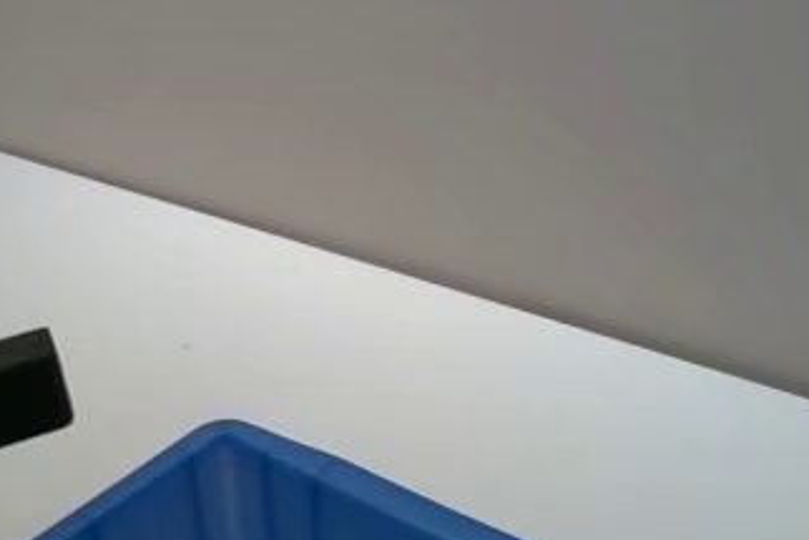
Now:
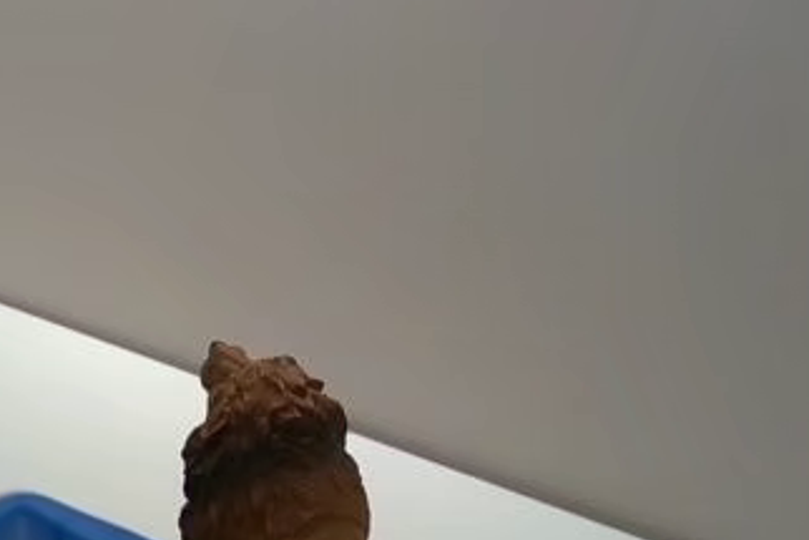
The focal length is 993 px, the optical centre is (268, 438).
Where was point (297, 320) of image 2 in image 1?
[510, 204]
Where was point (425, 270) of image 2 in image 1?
[660, 133]
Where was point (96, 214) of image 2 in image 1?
[285, 107]
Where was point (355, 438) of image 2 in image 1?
[581, 331]
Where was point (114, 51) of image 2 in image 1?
out of view
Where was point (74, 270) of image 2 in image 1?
[266, 169]
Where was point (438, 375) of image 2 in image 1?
[677, 254]
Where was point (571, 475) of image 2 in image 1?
out of view
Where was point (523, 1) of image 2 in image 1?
out of view
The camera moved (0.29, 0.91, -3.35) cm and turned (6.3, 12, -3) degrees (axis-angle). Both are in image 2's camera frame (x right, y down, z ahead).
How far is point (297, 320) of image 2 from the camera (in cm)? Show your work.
In image 1: (510, 204)
Lens distortion: small
With the camera's turn undone = (510, 204) rotated by (-6.3, -12, 3) degrees = (303, 329)
Parallax in y = 329 - 320 = 9 px, too small to triangulate
Depth ~ 61.0 cm
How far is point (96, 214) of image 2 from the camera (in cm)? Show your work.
In image 1: (285, 107)
Lens distortion: small
With the camera's turn undone = (285, 107) rotated by (-6.3, -12, 3) degrees = (92, 216)
Parallax in x = 92 - 96 = -4 px, too small to triangulate
Depth ~ 66.4 cm
